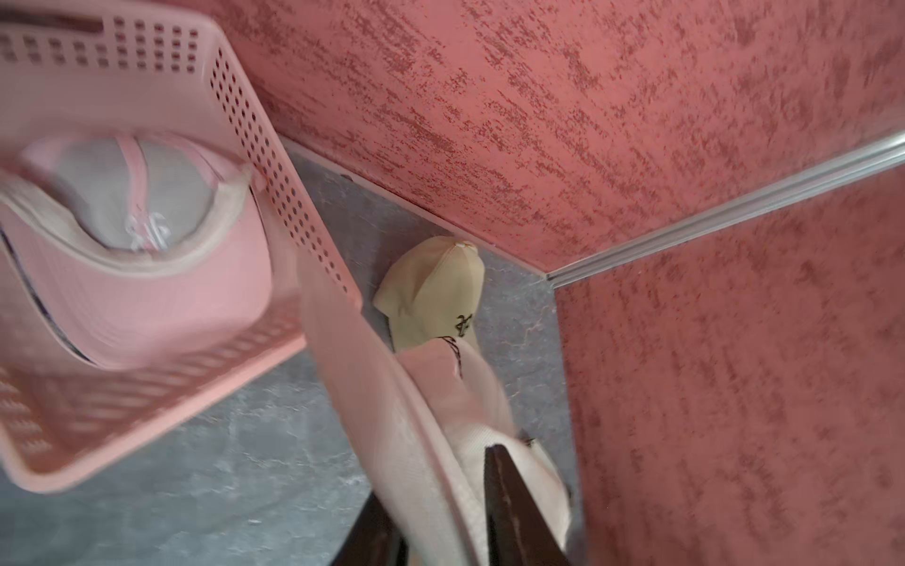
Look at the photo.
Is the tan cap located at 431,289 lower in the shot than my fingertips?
no
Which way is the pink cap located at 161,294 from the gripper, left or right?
left
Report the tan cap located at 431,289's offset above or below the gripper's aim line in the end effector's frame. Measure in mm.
down: 122 millimeters
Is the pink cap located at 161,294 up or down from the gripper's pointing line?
down
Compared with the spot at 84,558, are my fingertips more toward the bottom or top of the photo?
top
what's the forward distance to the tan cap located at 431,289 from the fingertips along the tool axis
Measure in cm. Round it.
33 centimeters
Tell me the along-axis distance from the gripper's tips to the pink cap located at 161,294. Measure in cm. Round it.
20 centimeters
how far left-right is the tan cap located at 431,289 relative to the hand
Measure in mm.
left: 25 millimeters
